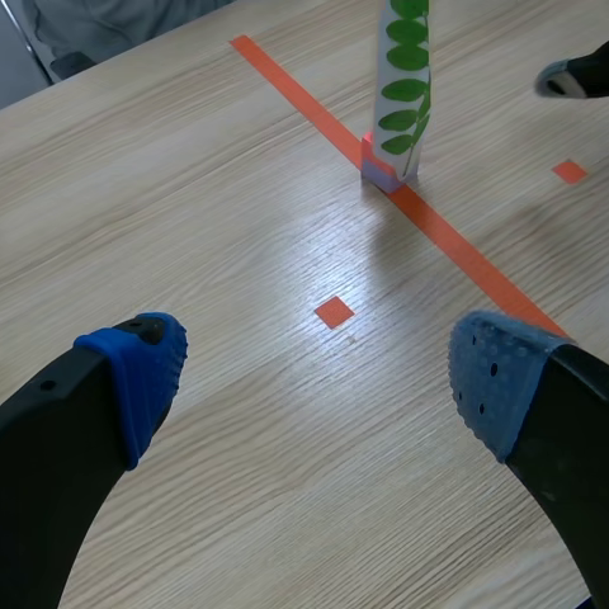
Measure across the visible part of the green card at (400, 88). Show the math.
Actual span ≈ 3.4 cm
Edge pixels: (378, 87), (430, 91)
Span in pixels = √((430 - 378)² + (91 - 87)²) = 52 px
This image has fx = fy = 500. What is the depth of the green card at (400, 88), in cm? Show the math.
Depth = focal length × actual span / span in pixels = 500 × 3.4 / 52 = 32.7 cm
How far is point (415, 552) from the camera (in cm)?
26.6
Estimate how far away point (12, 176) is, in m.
0.451
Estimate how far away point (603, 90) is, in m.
0.284
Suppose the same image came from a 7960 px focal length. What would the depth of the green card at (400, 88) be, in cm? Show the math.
Depth = focal length × actual span / span in pixels = 7960 × 3.4 / 52 = 520.5 cm
